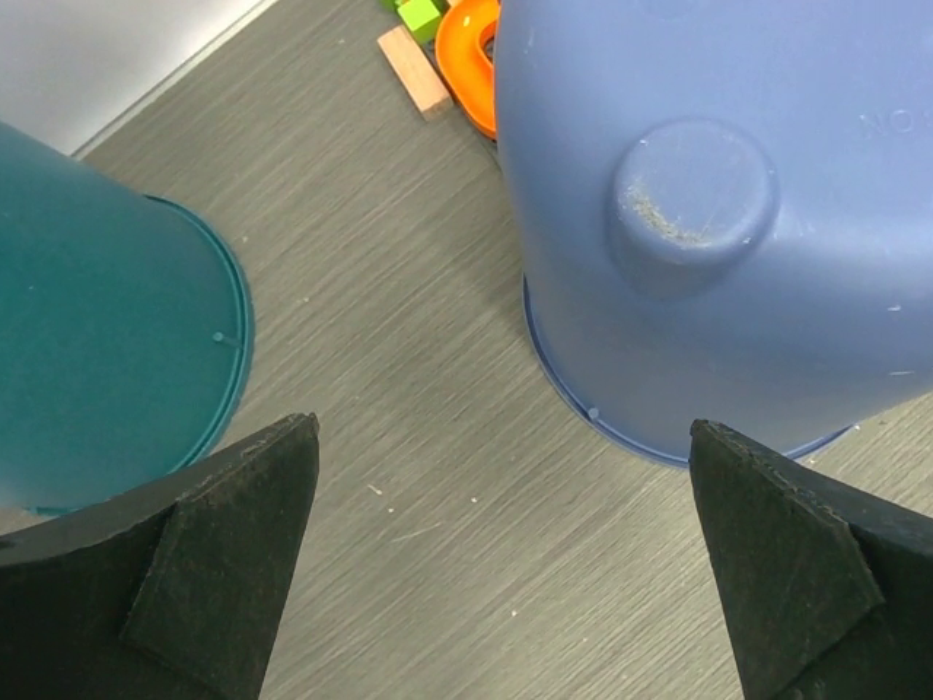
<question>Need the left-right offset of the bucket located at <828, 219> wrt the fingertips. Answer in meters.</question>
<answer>Something like 0.07 meters to the right.</answer>
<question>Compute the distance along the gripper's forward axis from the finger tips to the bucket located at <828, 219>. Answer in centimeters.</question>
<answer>3 centimeters in the pointing direction.</answer>
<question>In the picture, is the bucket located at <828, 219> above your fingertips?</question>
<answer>Yes.</answer>
